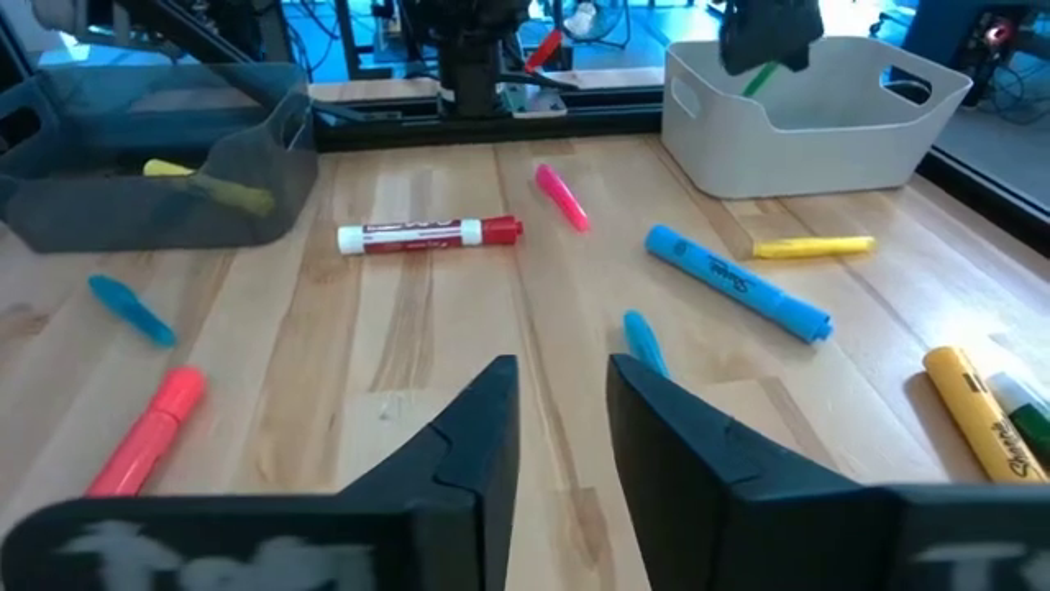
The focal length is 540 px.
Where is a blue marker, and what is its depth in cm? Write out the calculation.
Pixel: (735, 283)
Endpoints: (646, 235), (830, 334)
Span in pixels = sqrt((830 - 646)^2 + (334 - 235)^2) = 209 px
Physical span: about 12.0 cm
Distance = focal length * physical span / span in pixels = 540 * 12.0 / 209 = 31.0 cm
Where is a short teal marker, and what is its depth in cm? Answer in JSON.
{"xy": [643, 342], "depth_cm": 28.1}
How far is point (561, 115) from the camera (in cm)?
48.5
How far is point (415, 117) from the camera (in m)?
0.485
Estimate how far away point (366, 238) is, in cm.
34.7
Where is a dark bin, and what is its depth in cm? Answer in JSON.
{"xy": [164, 187], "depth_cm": 33.0}
